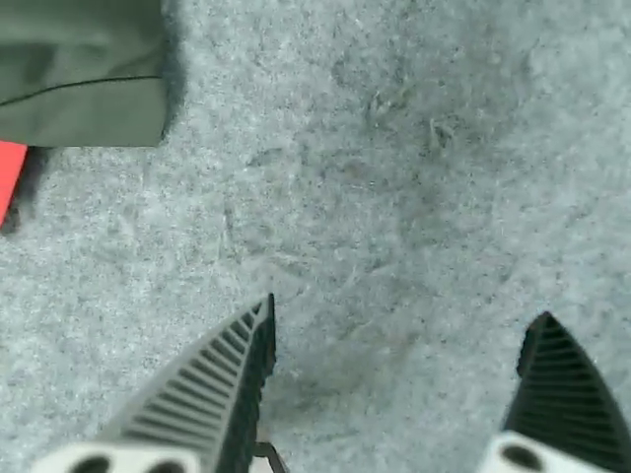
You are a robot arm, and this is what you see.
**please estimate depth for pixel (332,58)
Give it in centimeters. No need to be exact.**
Roughly 21cm

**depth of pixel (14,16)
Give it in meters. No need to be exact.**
Roughly 0.15m

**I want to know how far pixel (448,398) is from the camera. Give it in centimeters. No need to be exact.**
Roughly 26cm

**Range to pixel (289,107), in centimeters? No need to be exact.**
Roughly 21cm

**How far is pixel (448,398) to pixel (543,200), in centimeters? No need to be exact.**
Roughly 12cm

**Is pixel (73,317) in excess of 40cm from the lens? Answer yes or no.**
No

